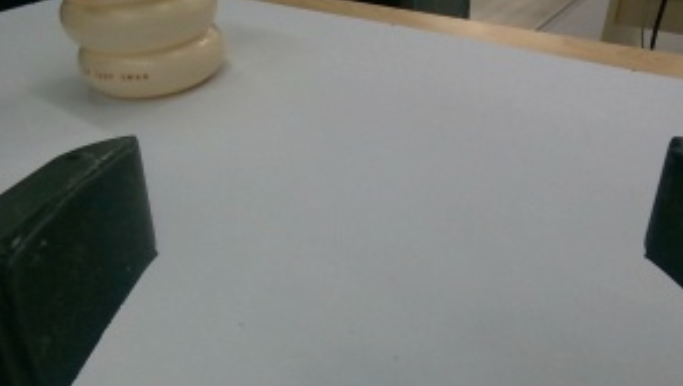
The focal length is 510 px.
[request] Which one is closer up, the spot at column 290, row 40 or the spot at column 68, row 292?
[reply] spot at column 68, row 292
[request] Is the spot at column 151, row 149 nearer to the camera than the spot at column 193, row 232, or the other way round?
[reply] spot at column 193, row 232
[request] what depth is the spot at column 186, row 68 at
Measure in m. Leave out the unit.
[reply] 0.346
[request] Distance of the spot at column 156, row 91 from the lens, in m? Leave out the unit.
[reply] 0.345
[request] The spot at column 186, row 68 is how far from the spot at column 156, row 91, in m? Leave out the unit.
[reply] 0.025
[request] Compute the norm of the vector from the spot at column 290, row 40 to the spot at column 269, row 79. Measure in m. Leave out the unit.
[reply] 0.077
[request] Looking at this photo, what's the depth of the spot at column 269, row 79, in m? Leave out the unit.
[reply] 0.367
